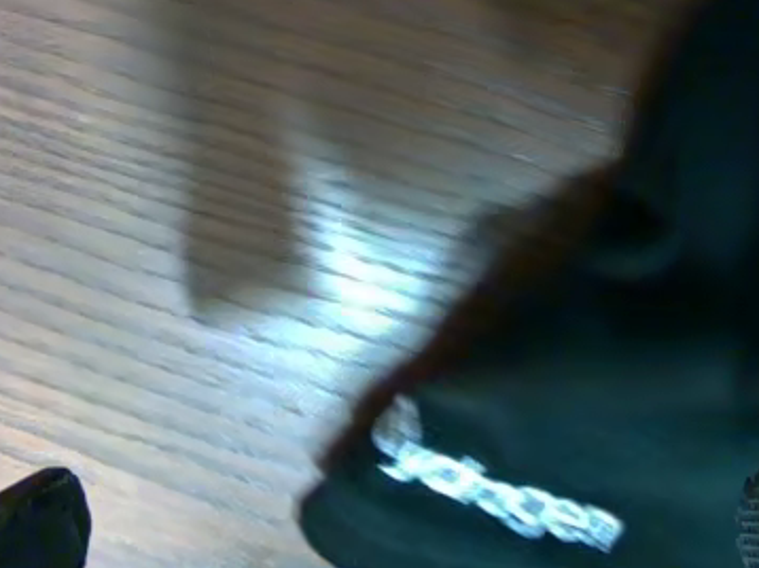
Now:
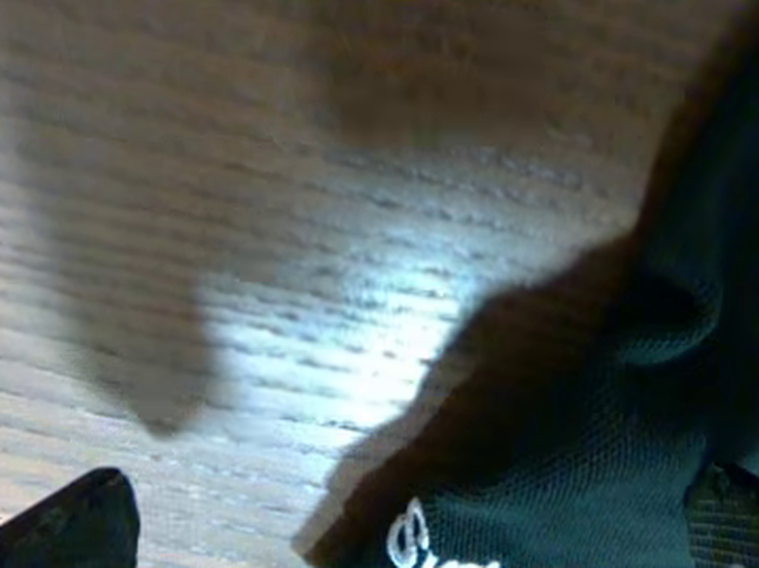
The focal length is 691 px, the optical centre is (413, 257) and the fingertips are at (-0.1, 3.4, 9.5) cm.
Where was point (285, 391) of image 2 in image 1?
[303, 295]
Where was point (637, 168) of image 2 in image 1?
[616, 100]
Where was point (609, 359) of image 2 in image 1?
[584, 273]
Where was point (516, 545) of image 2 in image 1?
[497, 448]
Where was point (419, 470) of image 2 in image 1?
[415, 378]
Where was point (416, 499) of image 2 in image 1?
[401, 392]
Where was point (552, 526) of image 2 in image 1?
[531, 433]
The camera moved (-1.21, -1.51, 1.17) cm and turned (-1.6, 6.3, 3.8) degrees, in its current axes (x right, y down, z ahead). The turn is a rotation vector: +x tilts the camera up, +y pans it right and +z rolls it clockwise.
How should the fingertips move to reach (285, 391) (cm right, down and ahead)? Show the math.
In image 1: (303, 295)
Lens distortion: small
Without the rotation = (303, 295) rotated by (1.6, -6.3, -3.8) degrees = (226, 286)
Parallax in y = 286 − 391 = -105 px
Pixels from centre = 286 − 257 = 29 px
Depth = (focal length × move down − pixels from centre × move ahead) / parallax = (691 × (-1.51) − 29 × 1.17) / (-105) = (-1043.41 − 33.93) / (-105) = -1077.34 / (-105) = 10.3 cm
Right of the camera = (x − centre x) × depth / focal length = (285 − 413) × 10.3 / 691 = -1.9 cm
Down from the camera = (y − centre y) × depth / focal length = (391 − 257) × 10.3 / 691 = 2.0 cm
From the fingertips = (right, down, depth) − fingertips = (-1.9, 2.0, 10.3) − (-0.1, 3.4, 9.5) = (-1.8, -1.4, 0.8) cm
Between the fingers? maybe
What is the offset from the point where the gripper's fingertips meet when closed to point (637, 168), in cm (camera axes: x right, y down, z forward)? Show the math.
In image 1: (616, 100)
Lens distortion: small
Without the rotation = (616, 100) rotated by (1.6, -6.3, -3.8) degrees = (526, 73)
Parallax in x = 526 − 637 = -111 px
Pixels from centre = 526 − 413 = 113 px
Depth = (focal length × move right − pixels from centre × move ahead) / parallax = (691 × (-1.21) − 113 × 1.17) / (-111) = (-836.11 − 132.21) / (-111) = -968.32 / (-111) = 8.7 cm
Right of the camera = (x − centre x) × depth / focal length = (637 − 413) × 8.7 / 691 = 2.8 cm
Down from the camera = (y − centre y) × depth / focal length = (168 − 257) × 8.7 / 691 = -1.1 cm
From the fingertips = (right, down, depth) − fingertips = (2.8, -1.1, 8.7) − (-0.1, 3.4, 9.5) = (2.9, -4.5, -0.8) cm
Between the fingers? no
